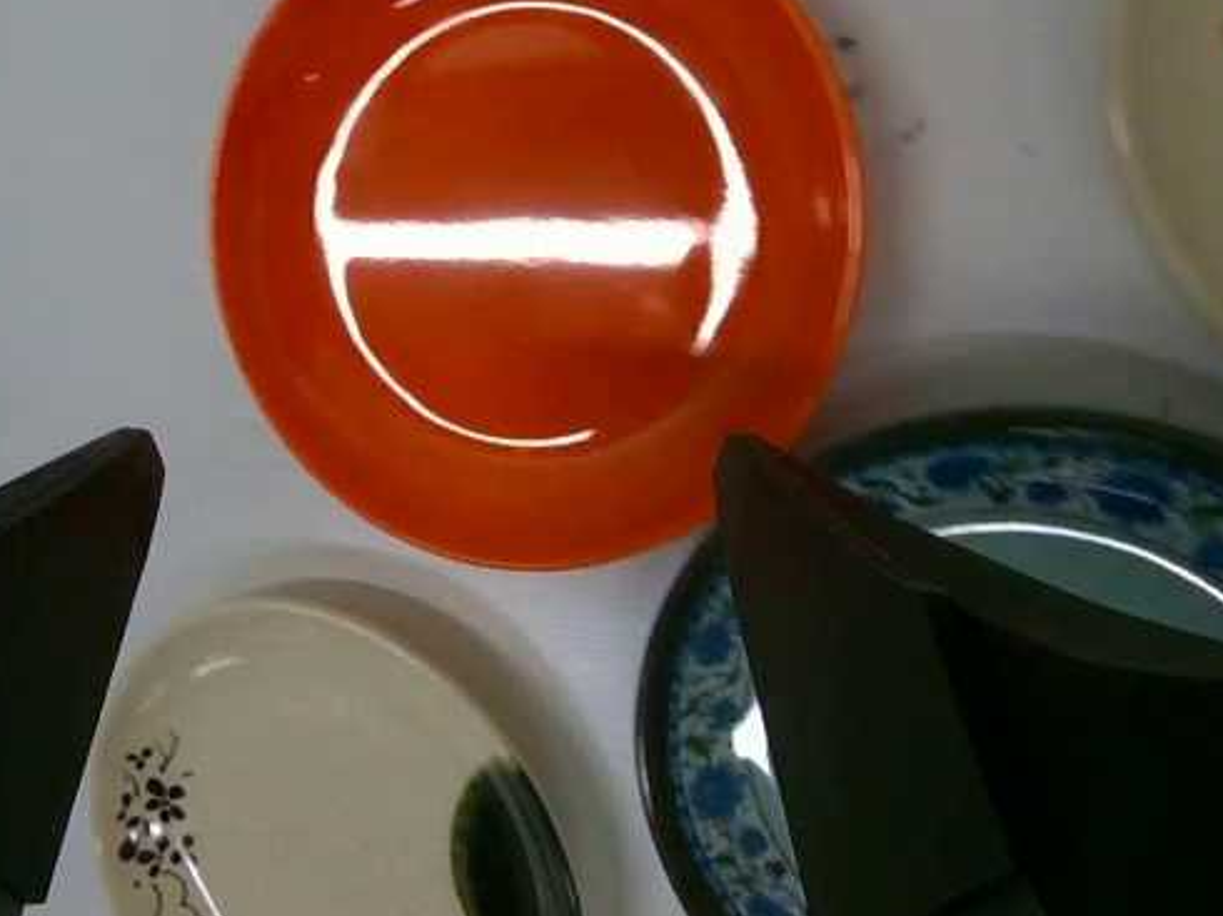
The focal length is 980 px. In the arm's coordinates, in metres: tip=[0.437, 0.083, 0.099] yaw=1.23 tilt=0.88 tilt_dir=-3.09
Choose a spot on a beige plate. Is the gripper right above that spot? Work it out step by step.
Beige plate: at (1179, 101)
Going straight down, the gripper lands at: (595, 390)
Offset right in the picture ≈ 0.106 m
Offset up in the picture ≈ 0.057 m
Picture right, in the arm's axes = (cos(yaw), sin(yaw)) = (cos(1.23), sin(1.23)) = (0.334, 0.942)
Picture up, in the arm's axes = (-sin(yaw), cos(yaw)) = (-0.942, 0.334)
Move = offset right × picture right + offset up × picture up = 0.106 × (0.334, 0.942) + 0.057 × (-0.942, 0.334) = (-0.018, 0.119) m
New position = tip + move = (0.437, 0.083) + (-0.018, 0.119) = (0.419, 0.202) m
Length of the move = √((-0.018)² + 0.119²) = 0.120 m
Lined up (within 0.02 m)? 0.120 ≥ 0.02, so no
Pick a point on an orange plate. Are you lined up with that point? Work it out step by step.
Orange plate: at (540, 200)
Going straight down, the gripper lands at: (595, 390)
Offset right in the picture ≈ -0.013 m
Offset up in the picture ≈ 0.042 m
Picture right, in the arm's axes = (cos(yaw), sin(yaw)) = (cos(1.23), sin(1.23)) = (0.334, 0.942)
Picture up, in the arm's axes = (-sin(yaw), cos(yaw)) = (-0.942, 0.334)
Move = offset right × picture right + offset up × picture up = -0.013 × (0.334, 0.942) + 0.042 × (-0.942, 0.334) = (-0.044, 0.002) m
New position = tip + move = (0.437, 0.083) + (-0.044, 0.002) = (0.393, 0.085) m
Length of the move = √((-0.044)² + 0.002²) = 0.044 m
Lined up (within 0.02 m)? 0.044 ≥ 0.02, so no
